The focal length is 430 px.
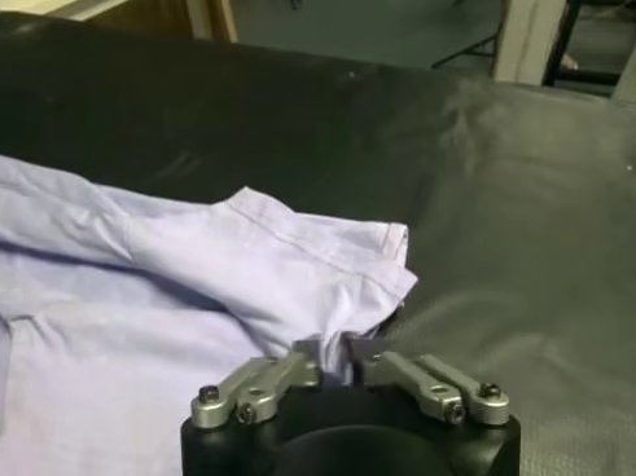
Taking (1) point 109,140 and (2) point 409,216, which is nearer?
(2) point 409,216

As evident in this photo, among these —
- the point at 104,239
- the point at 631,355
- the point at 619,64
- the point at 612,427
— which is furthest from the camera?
the point at 619,64

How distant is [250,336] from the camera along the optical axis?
0.261m

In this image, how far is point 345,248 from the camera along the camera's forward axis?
28.5 cm

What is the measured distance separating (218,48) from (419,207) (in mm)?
383

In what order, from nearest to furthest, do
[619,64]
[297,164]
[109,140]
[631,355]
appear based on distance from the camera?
[631,355] < [297,164] < [109,140] < [619,64]

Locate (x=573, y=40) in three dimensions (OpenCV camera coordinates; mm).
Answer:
(1434, -1108, 2401)

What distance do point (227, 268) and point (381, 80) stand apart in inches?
12.23

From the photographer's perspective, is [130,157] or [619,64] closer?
[130,157]

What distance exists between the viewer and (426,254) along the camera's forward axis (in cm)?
30.0

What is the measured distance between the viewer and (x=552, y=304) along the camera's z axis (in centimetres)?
26.6

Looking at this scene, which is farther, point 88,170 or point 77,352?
point 88,170

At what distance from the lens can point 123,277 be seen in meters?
0.290

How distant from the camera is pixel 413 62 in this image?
232.2 cm

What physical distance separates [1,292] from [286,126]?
10.81 inches

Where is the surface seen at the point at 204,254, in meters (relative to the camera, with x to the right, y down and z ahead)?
(-0.074, 0.011, 0.275)

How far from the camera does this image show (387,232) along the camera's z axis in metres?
0.291

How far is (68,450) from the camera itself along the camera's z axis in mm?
215

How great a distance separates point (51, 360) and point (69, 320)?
0.085 feet

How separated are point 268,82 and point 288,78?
0.023 meters

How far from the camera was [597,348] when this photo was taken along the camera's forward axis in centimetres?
24.3

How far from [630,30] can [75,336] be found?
3183 mm

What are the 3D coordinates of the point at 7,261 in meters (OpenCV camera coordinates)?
(-0.227, 0.018, 0.307)
